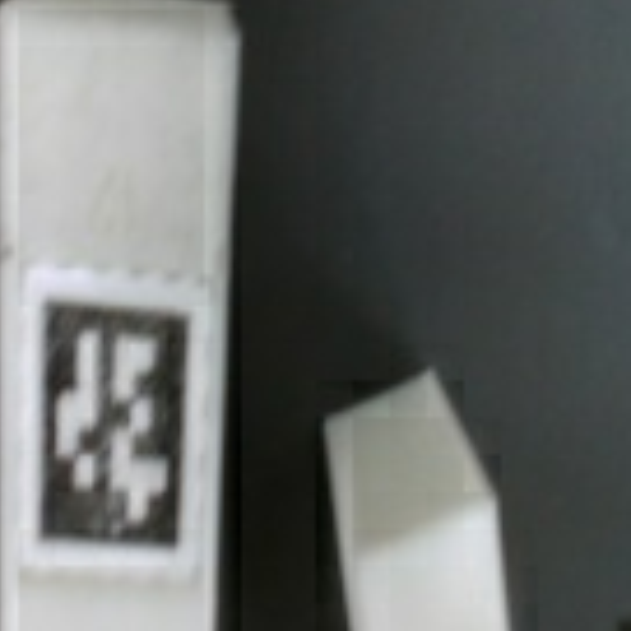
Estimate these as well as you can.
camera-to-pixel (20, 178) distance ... 9.2 centimeters
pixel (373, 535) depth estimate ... 11.1 centimeters
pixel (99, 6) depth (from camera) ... 9.5 centimeters
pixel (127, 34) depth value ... 9.1 centimeters
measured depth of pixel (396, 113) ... 12.8 centimeters
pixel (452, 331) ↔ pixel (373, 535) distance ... 3.5 centimeters
